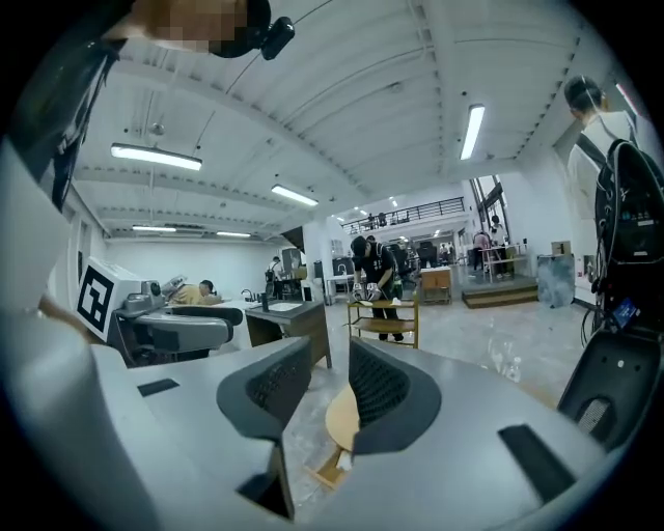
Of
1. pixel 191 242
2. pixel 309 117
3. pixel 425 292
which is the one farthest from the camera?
pixel 191 242

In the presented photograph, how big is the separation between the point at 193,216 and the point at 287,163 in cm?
324.1

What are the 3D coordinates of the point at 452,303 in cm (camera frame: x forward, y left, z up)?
(277.1, -254.1, -88.1)

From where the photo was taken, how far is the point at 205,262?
14.458ft

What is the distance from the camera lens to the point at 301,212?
478.2 centimetres

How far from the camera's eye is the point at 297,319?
4.057ft

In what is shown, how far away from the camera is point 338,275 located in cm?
451.5

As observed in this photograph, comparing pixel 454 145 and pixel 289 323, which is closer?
pixel 289 323

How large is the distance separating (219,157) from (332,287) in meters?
3.956

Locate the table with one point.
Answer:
[342, 416]

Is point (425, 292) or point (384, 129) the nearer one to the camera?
point (384, 129)

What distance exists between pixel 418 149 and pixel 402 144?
0.385 m

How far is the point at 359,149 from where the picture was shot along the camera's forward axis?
2.211 m

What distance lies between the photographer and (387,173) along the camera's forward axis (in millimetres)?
2983

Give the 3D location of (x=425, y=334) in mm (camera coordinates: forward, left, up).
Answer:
(1899, -1316, -1028)

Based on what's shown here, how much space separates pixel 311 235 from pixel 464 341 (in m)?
4.733

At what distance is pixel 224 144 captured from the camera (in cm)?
157.9

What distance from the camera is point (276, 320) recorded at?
1.282 m
